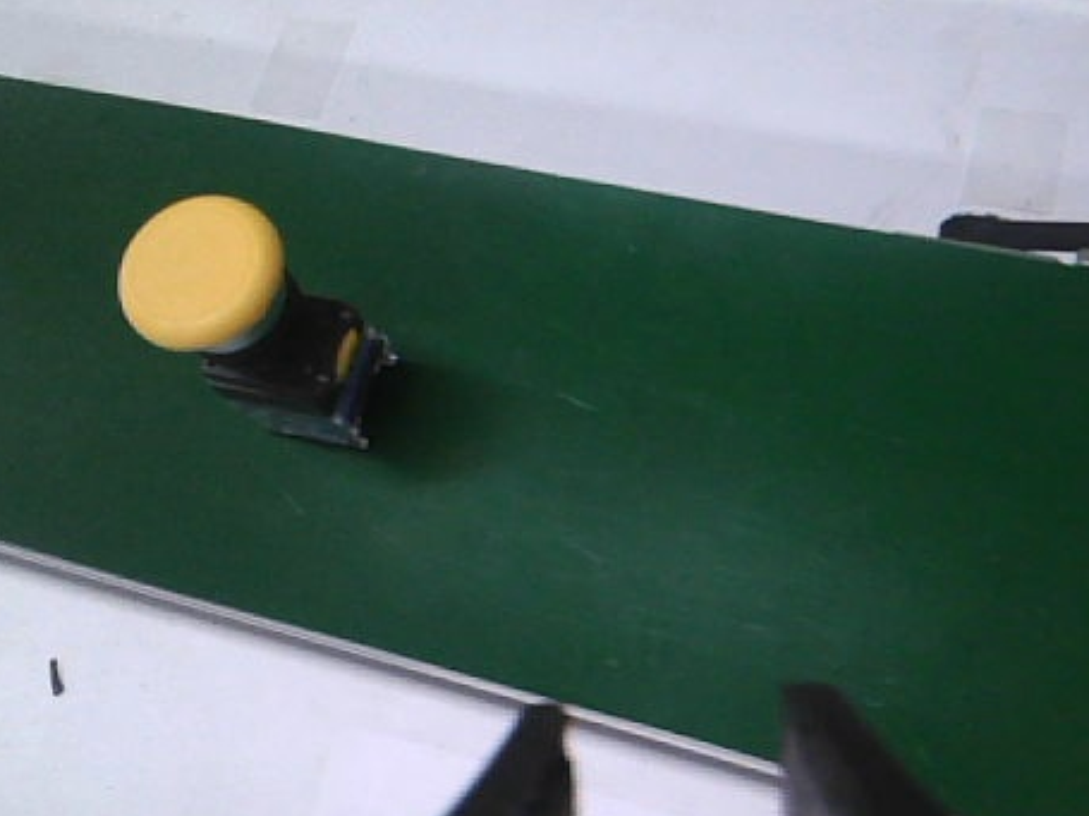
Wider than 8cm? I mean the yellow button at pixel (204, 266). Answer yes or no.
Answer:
No.
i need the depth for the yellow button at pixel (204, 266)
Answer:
~0.265m.
